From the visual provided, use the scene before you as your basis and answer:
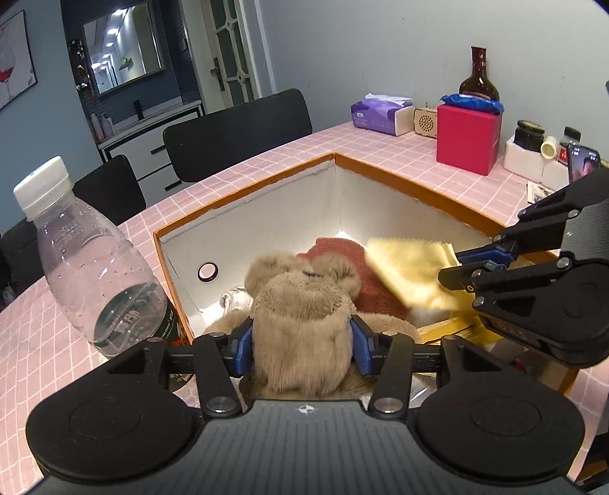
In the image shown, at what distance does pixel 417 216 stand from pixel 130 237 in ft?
1.606

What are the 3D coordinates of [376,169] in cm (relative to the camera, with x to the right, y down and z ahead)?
(6.8, -8.2, 26.0)

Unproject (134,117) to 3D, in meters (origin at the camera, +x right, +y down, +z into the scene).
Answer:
(-1.396, -1.115, 1.817)

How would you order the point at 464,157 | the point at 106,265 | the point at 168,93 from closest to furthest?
the point at 106,265, the point at 464,157, the point at 168,93

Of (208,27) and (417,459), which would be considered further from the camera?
(208,27)

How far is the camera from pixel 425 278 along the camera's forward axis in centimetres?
20.2

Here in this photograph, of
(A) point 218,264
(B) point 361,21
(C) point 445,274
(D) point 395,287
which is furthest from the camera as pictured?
(B) point 361,21

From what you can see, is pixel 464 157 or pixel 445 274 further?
pixel 464 157

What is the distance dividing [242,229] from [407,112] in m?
0.575

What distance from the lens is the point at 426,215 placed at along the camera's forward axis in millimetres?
235

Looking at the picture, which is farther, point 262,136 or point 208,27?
point 208,27

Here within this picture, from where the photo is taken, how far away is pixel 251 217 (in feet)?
0.937

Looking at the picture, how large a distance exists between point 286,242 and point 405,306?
0.164 meters

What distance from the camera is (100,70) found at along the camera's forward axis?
1398 millimetres

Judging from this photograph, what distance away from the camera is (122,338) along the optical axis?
0.132 meters

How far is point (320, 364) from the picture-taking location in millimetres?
111

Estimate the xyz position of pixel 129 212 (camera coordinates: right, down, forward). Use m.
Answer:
(-0.409, -0.098, 0.568)

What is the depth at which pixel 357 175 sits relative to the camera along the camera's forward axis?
29.0 cm

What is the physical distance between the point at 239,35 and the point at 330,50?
2.691 ft

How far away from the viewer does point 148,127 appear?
5.105 feet

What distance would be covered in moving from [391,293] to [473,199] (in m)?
0.295

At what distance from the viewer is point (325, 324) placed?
123 mm

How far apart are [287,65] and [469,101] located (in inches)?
31.38
